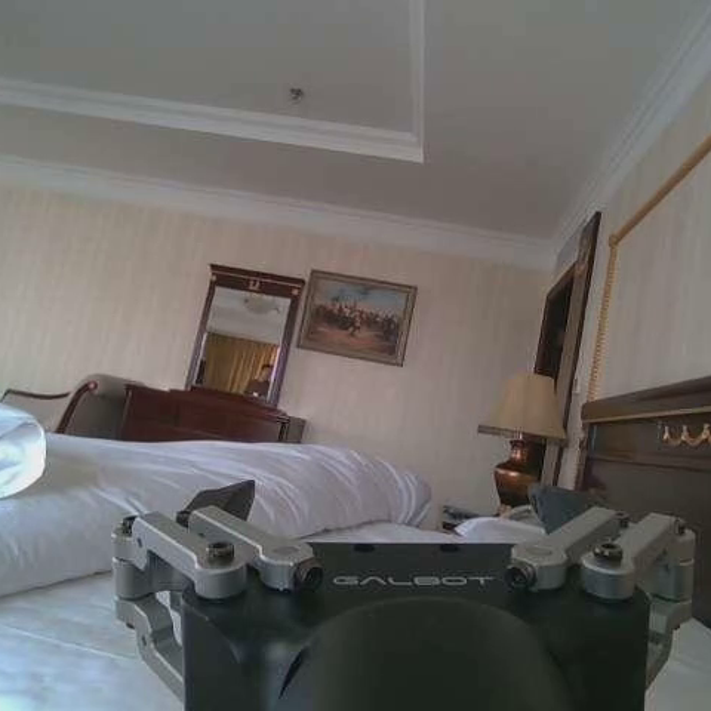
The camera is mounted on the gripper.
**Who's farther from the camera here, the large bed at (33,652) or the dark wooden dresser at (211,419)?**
The dark wooden dresser

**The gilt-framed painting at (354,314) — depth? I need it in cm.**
429.8 cm

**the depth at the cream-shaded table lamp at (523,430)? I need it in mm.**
2699 mm

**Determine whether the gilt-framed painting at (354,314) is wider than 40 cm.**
Yes

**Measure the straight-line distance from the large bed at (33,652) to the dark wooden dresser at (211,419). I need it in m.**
3.198 m

